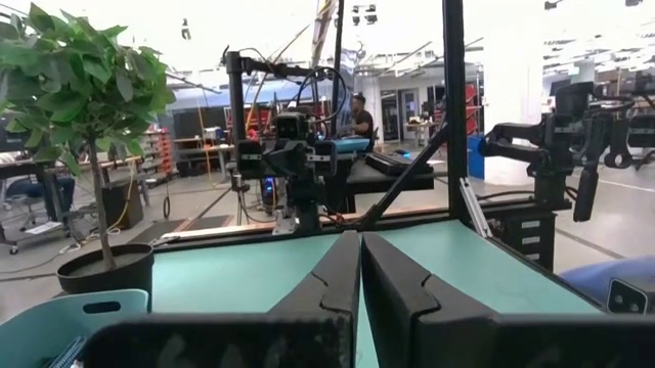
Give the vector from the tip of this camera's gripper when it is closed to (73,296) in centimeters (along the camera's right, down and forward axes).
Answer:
(-35.5, 12.7, 32.9)

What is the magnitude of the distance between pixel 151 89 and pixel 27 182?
4.602 meters

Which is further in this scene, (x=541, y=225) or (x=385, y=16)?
(x=385, y=16)

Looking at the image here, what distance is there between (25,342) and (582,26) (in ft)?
19.402

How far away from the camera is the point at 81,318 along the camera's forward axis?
0.438 meters

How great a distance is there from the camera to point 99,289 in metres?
0.483

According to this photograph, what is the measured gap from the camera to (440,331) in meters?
0.050

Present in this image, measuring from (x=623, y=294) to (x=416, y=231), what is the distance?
1.436 feet

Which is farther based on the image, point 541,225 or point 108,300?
point 541,225

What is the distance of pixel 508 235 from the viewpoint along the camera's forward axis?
96.6 centimetres

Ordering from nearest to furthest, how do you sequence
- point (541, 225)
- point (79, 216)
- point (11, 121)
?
point (11, 121), point (541, 225), point (79, 216)

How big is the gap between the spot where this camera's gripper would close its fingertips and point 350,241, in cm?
1.4

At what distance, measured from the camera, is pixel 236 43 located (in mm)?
4610

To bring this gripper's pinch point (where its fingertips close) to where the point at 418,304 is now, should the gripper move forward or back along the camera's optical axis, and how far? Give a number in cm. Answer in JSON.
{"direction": "back", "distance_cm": 4.8}

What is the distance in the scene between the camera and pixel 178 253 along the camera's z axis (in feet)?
2.713

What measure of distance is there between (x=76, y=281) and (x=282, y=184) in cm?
43.3

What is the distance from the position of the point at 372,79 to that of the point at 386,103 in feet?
1.442

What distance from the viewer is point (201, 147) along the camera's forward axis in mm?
4919

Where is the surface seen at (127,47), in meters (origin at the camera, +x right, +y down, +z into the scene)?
(-0.289, -0.200, 0.467)

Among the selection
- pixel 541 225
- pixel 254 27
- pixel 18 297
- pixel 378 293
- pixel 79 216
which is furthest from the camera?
pixel 254 27

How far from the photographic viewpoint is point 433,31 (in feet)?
16.027

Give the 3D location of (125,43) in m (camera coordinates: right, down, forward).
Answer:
(-0.291, -0.205, 0.464)

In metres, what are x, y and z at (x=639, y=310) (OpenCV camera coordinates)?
(0.380, 0.151, 0.405)

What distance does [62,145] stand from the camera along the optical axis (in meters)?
0.446

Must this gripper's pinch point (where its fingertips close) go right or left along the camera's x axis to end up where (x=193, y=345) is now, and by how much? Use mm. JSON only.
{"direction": "left", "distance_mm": 25}

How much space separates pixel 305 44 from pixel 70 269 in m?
4.575
